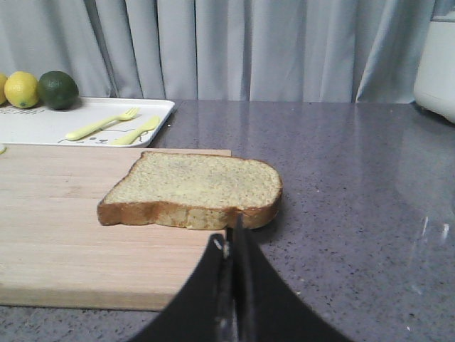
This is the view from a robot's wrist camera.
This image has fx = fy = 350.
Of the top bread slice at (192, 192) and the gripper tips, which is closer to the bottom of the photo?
the gripper tips
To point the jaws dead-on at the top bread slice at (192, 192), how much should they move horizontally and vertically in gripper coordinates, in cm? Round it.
left 3 centimetres, down 5 centimetres
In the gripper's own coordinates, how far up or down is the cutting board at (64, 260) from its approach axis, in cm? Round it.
down 7 centimetres
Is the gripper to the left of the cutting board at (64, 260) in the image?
no
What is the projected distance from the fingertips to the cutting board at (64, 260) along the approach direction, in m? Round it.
0.10 metres
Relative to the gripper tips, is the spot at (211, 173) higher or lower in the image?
higher
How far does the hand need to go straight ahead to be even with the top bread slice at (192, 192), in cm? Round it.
16 centimetres
